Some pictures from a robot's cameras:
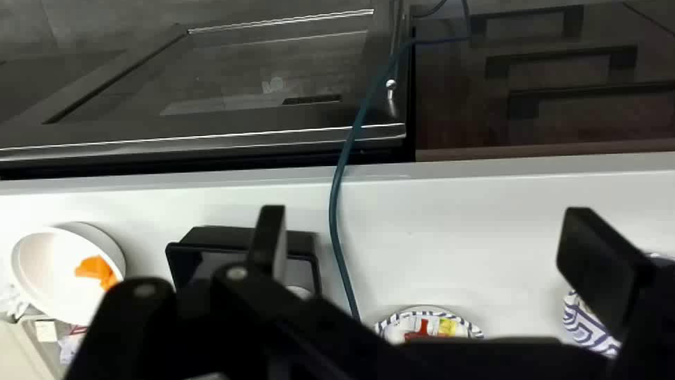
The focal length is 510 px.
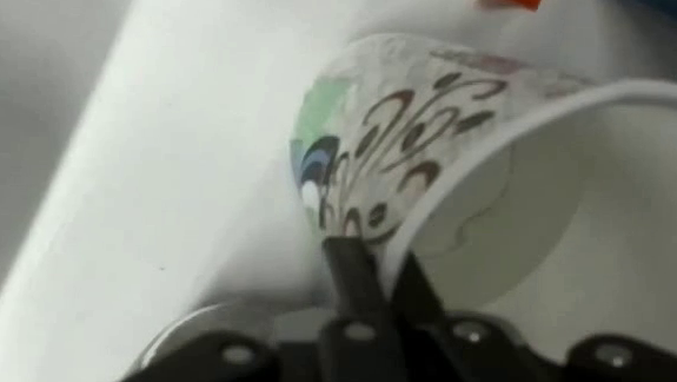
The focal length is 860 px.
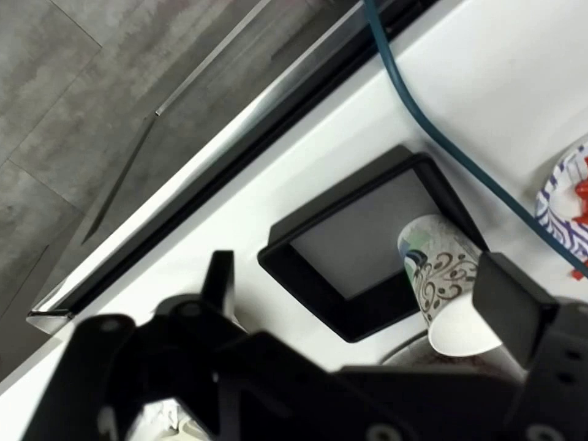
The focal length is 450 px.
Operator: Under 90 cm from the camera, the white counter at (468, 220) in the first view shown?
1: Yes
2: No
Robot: 1
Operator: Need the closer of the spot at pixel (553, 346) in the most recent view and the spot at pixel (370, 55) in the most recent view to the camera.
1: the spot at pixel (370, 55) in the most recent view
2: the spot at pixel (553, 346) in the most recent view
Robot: 2
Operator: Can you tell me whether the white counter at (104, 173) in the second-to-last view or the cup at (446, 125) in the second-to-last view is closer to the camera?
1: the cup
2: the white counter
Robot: 1
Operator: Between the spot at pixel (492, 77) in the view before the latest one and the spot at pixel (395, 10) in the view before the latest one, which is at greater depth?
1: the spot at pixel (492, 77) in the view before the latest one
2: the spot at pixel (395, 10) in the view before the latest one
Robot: 2
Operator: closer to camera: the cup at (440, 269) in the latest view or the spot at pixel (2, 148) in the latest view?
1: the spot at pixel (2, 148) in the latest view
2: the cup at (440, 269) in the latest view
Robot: 2
